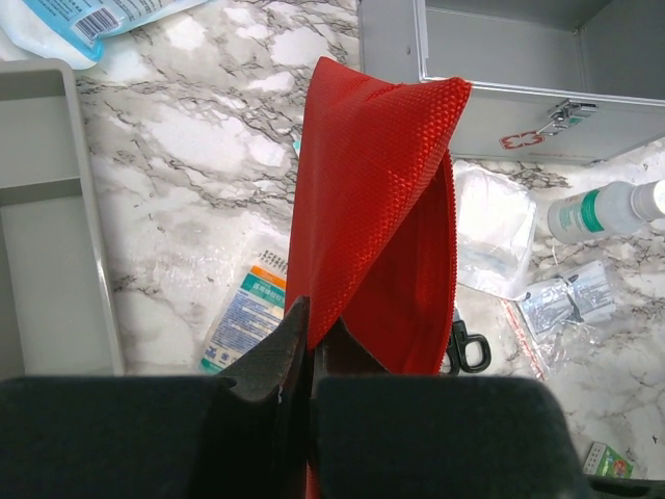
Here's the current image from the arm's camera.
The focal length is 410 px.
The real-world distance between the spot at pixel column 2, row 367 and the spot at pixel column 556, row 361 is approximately 43.9 cm.
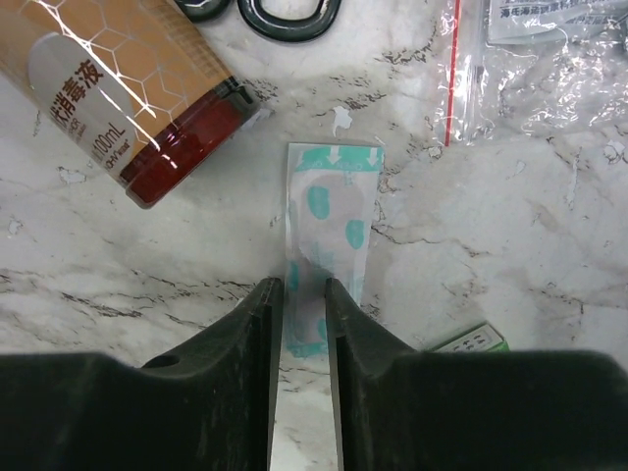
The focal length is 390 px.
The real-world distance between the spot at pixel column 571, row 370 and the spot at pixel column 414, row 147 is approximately 11.3 cm.
